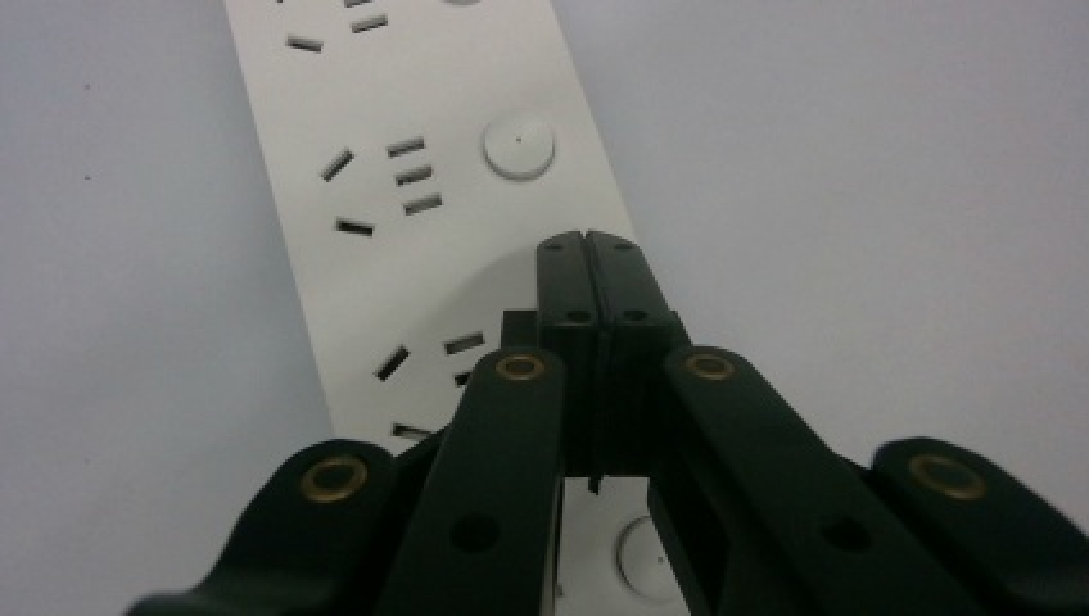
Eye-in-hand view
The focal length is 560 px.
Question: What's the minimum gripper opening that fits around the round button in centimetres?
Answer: Close to 1.4 cm.

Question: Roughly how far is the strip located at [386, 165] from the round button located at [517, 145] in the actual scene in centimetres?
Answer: ~2.8 cm

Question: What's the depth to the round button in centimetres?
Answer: The round button sits about 11.7 cm away.

